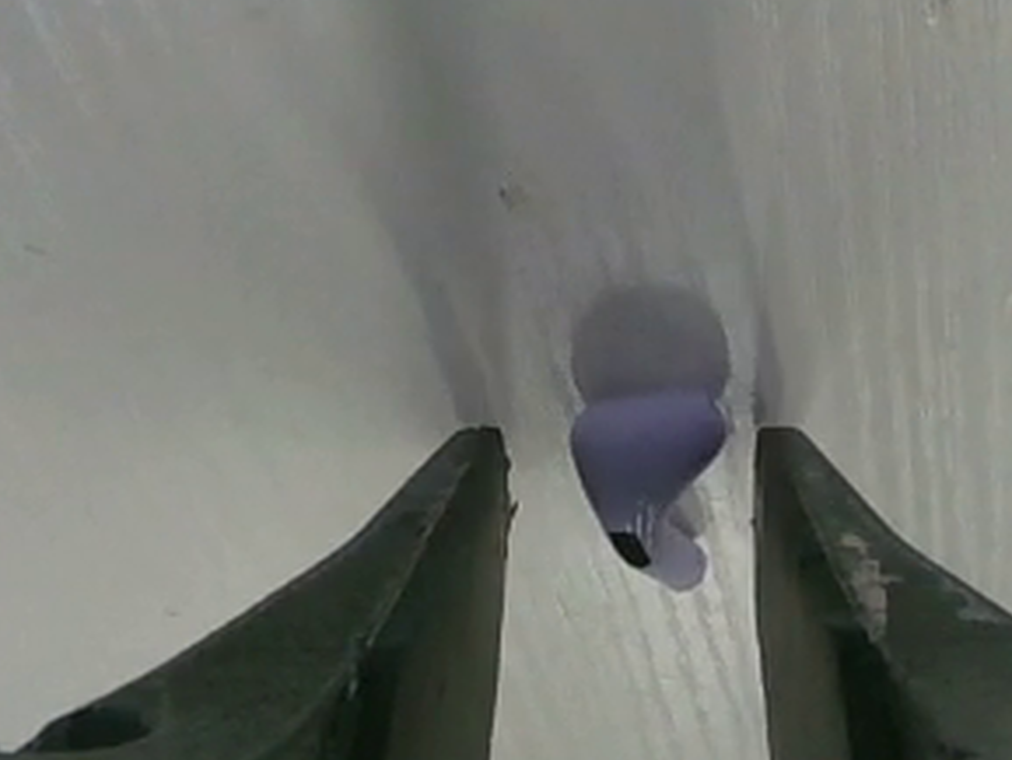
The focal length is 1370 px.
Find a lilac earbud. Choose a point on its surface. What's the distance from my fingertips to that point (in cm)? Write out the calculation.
Where the fingertips would meet: pixel (622, 454), depth ≈ 14.9 cm
Lilac earbud: pixel (642, 446), depth ≈ 14.3 cm
Ahead = object depth - fingertip depth = 14.3 - 14.9 = -0.6 cm
Right of the fingertips ≈ 0.2 cm
Down from the fingertips ≈ -0.2 cm
Total distance = sqrt(ahead^2 + right^2 + down^2) = sqrt((-0.6)^2 + 0.2^2 + (-0.2)^2) = 0.7 cm
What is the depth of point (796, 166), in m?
0.13
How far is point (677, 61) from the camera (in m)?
0.12
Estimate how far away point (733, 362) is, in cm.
14.3
